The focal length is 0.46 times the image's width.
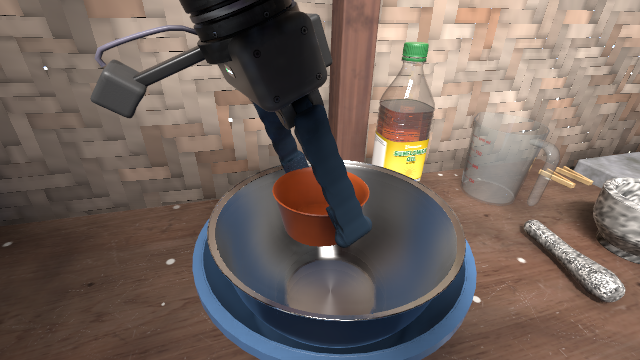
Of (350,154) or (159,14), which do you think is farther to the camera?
(350,154)

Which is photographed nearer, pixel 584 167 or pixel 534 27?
pixel 534 27

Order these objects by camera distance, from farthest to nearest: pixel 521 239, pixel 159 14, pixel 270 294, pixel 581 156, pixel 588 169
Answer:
pixel 581 156 > pixel 588 169 > pixel 521 239 > pixel 159 14 > pixel 270 294

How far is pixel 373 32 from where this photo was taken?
1.584ft

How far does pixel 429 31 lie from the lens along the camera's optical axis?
57.4cm

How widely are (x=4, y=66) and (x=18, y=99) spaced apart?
47mm

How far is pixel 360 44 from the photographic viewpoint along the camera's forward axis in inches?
19.15

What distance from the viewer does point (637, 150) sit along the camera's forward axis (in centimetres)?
93.5

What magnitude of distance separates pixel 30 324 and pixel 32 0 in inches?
16.18

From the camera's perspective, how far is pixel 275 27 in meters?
0.163

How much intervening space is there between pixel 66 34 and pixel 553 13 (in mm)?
876

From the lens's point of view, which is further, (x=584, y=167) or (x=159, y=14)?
(x=584, y=167)

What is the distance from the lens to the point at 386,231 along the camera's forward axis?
1.380 feet

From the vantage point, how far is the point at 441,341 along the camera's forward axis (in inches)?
9.22

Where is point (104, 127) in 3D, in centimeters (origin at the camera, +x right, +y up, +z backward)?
(-35.6, 8.7, -50.2)

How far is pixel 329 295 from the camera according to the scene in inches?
14.97

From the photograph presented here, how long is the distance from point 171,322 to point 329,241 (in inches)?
8.75

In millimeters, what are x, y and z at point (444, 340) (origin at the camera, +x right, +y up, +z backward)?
(97, -125, -238)

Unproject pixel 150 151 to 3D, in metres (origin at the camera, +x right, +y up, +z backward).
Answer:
(-0.301, 0.051, -0.540)

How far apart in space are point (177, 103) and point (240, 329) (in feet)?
1.352

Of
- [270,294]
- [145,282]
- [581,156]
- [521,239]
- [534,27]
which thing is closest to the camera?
[270,294]

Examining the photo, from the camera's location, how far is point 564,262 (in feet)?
1.391

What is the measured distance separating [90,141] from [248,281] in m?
0.390
